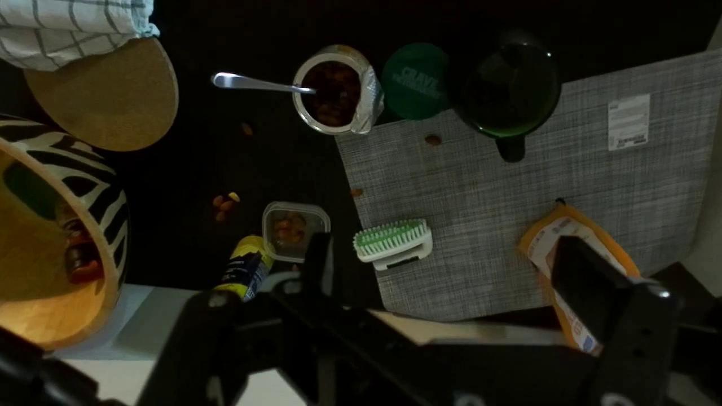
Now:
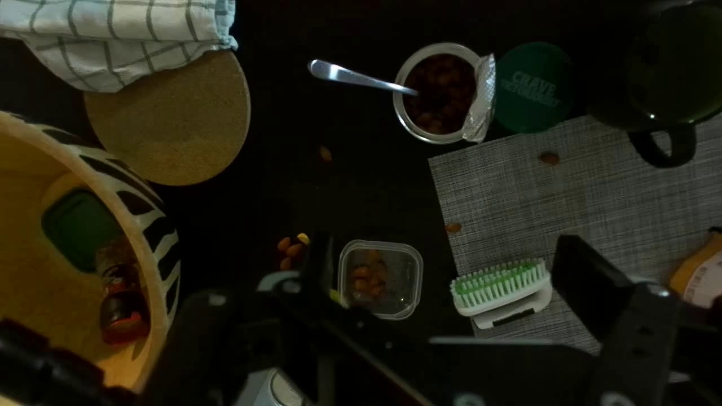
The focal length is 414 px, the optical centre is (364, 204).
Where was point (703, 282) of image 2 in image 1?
[539, 243]
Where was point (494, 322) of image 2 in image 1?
[388, 266]
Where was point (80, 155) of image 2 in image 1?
[26, 151]
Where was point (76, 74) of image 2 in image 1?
[13, 56]
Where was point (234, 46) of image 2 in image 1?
[156, 34]
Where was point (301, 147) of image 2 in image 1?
[226, 122]
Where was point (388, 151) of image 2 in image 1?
[300, 128]
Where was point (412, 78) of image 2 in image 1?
[311, 76]
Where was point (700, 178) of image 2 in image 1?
[552, 160]
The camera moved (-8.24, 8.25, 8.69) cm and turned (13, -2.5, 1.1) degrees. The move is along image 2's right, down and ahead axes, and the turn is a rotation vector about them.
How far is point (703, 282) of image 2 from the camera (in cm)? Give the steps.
Same point in image 1: (539, 243)
Lens distortion: small
Without the rotation = (539, 243) rotated by (-13, 2.5, -1.1) degrees = (572, 340)
Disparity in x = 572 - 703 = -131 px
Pixels from centre = 572 - 364 = 208 px
Depth = (focal length × move right - pixels from centre × move ahead) / disparity = (414 × (-8.24) - 208 × 8.69) / (-131) = (-3411.36 - 1807.52) / (-131) = -5218.88 / (-131) = 39.8 cm
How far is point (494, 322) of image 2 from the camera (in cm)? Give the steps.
Same point in image 1: (388, 266)
Lens distortion: small
Without the rotation = (388, 266) rotated by (-13, 2.5, -1.1) degrees = (411, 367)
Disparity in x = 411 - 494 = -83 px
Pixels from centre = 411 - 364 = 47 px
Depth = (focal length × move right - pixels from centre × move ahead) / disparity = (414 × (-8.24) - 47 × 8.69) / (-83) = (-3411.36 - 408.43) / (-83) = -3819.79 / (-83) = 46.0 cm
